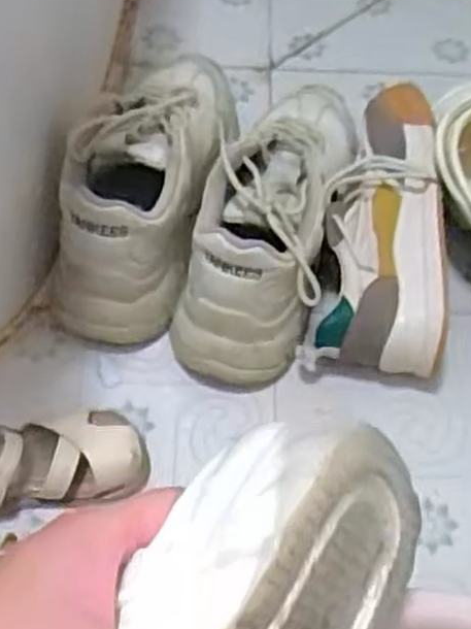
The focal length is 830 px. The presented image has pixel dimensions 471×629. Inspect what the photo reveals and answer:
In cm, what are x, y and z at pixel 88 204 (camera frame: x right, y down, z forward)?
(-10.5, -7.7, 60.5)

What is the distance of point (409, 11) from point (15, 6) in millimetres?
617

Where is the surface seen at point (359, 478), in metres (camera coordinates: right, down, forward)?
(0.051, 0.068, 0.338)

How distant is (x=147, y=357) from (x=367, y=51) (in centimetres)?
43.7

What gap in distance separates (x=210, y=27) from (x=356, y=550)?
69.0cm

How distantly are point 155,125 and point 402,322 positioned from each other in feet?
0.821

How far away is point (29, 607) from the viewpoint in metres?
0.313

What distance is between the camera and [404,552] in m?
0.365

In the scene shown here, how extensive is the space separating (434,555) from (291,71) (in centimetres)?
51.5

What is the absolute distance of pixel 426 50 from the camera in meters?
0.900

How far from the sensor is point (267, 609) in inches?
11.88

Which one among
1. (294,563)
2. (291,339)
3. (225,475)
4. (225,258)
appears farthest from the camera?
(291,339)

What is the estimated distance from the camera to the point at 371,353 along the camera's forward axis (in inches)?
25.35

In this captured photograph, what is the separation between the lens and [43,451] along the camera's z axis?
0.599 metres

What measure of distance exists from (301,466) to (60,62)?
568mm

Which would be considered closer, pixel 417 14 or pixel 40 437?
pixel 40 437

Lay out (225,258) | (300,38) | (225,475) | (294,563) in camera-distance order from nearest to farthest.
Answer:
(294,563), (225,475), (225,258), (300,38)

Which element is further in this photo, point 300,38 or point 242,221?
point 300,38

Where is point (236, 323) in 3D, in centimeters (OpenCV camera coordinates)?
(0.1, 0.7, 61.4)

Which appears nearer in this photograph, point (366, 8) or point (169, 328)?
point (169, 328)

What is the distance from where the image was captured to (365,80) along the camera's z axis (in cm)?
86.9

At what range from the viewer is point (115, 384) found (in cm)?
65.6

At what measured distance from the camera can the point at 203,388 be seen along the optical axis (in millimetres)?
656
